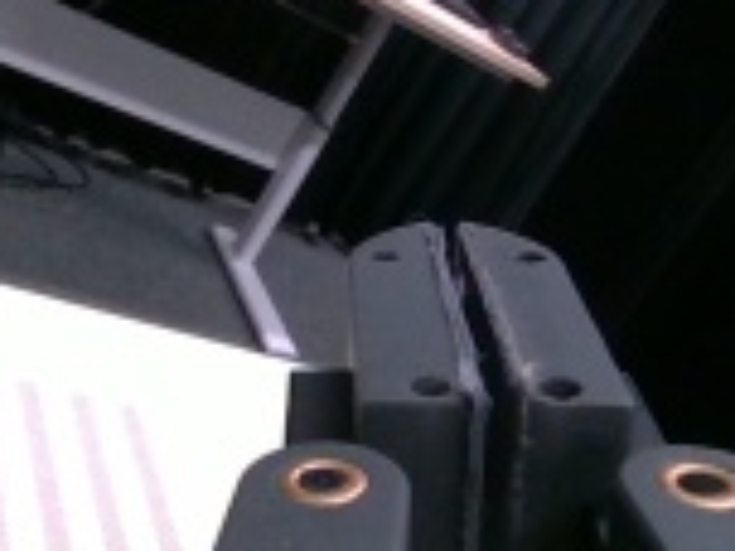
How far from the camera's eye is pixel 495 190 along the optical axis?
9.266 feet

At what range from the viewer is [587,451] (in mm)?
78

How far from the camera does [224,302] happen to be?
2186 millimetres

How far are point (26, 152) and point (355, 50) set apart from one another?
762 mm

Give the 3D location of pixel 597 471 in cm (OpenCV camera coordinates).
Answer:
(1.7, 1.4, 7.8)

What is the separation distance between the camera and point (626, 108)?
65.46 inches

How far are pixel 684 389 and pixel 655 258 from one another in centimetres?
23.9

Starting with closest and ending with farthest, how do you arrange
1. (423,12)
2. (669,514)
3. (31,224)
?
(669,514) → (423,12) → (31,224)

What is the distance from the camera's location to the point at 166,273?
215.5 centimetres

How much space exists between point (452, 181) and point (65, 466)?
2.42m

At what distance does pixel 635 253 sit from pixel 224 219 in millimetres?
1126

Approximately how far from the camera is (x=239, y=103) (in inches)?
86.00

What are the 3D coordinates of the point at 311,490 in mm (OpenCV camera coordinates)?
(-4, 14, 71)

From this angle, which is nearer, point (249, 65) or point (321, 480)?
point (321, 480)

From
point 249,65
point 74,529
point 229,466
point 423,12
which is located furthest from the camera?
point 249,65

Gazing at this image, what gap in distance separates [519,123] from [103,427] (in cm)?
241.0

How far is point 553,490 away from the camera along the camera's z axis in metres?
0.08

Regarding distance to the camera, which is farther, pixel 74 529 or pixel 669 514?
pixel 74 529

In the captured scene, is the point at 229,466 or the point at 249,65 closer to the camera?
the point at 229,466

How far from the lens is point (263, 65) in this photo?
2337mm

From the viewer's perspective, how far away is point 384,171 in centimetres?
269.3

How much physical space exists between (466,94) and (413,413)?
2621 millimetres

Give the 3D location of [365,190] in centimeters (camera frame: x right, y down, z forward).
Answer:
(-0.8, -22.0, 270.6)
